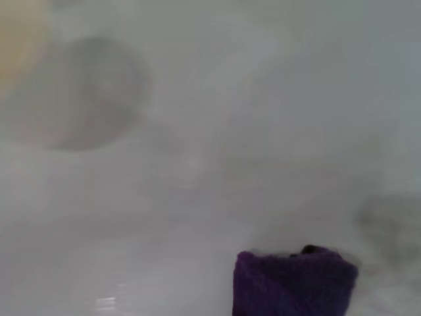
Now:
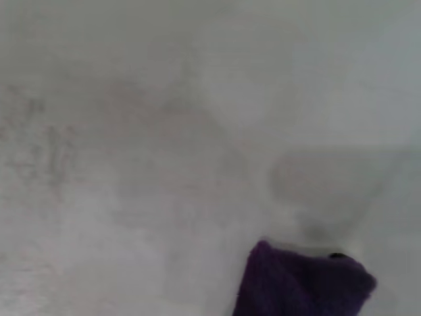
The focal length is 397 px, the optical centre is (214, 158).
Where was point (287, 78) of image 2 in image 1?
out of view
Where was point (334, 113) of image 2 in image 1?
out of view
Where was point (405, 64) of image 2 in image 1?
out of view
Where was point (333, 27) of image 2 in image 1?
out of view
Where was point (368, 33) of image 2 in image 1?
out of view
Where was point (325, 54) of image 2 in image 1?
out of view
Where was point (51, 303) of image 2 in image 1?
out of view
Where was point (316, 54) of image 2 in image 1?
out of view
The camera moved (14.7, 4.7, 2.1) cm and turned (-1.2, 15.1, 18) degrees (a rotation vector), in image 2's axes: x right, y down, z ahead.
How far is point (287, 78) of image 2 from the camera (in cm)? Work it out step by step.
Same point in image 1: out of view, so can't triangulate
Depth ≈ 25.7 cm
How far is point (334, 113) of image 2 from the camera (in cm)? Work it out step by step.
Same point in image 1: out of view, so can't triangulate
Depth ≈ 25.7 cm
